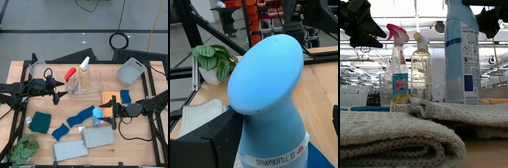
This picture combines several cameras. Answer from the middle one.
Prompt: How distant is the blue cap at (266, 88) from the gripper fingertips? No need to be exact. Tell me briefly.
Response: 3cm, roughly.

